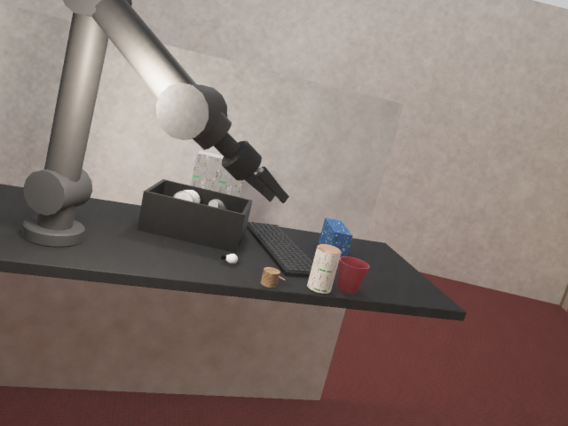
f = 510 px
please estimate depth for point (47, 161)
123 cm.
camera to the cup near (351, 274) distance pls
138 cm.
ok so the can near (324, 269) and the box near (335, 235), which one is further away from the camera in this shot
The box.
